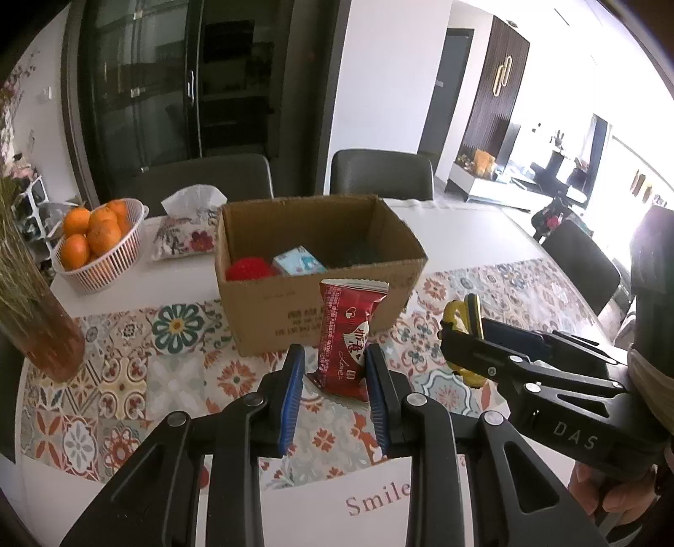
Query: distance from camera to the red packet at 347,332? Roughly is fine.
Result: 117 mm, roughly.
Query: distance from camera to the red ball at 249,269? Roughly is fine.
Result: 282 mm, roughly.
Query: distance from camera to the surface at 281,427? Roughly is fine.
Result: 70 mm, roughly.
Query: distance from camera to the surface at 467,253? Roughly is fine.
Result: 575 mm, roughly.
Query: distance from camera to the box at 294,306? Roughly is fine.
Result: 274 mm, roughly.
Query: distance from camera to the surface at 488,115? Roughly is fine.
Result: 1988 mm, roughly.
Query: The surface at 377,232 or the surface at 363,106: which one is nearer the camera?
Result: The surface at 377,232 is closest.
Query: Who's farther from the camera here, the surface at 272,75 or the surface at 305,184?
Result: The surface at 305,184 is deeper.
